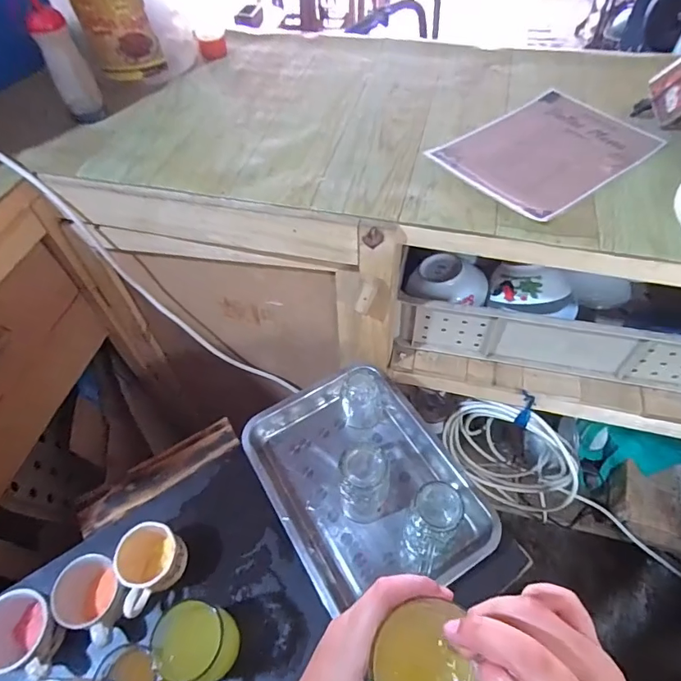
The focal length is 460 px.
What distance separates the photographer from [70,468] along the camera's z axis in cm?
95.5

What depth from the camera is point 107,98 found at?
0.85 m

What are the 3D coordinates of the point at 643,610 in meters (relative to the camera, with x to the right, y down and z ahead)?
(0.772, 0.686, 1.168)

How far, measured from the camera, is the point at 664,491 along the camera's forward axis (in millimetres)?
1129

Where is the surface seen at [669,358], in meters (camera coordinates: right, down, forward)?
(0.536, 0.030, 0.746)

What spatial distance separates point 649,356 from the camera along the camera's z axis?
0.75m

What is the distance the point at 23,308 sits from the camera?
2.422 feet

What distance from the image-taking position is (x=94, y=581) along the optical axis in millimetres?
610

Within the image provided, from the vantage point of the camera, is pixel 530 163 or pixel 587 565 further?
pixel 587 565

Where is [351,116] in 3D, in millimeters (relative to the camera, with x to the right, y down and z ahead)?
(18, -373, 762)

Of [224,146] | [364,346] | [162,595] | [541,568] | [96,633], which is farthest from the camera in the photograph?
[541,568]

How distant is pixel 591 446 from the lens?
3.901 feet

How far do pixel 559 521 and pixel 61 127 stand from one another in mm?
1380

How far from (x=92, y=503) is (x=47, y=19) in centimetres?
76.5

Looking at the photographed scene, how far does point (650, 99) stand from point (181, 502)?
0.93 m

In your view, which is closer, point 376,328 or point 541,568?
point 376,328

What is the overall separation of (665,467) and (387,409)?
2.846 feet

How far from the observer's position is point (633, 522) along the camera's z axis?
110.7 cm

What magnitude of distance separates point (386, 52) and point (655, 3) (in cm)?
209.6

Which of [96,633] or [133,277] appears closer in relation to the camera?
[96,633]

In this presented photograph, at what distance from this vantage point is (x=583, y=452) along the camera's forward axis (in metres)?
1.19

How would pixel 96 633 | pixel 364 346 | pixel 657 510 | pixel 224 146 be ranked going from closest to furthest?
1. pixel 96 633
2. pixel 224 146
3. pixel 364 346
4. pixel 657 510

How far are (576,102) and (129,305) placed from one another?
884 mm
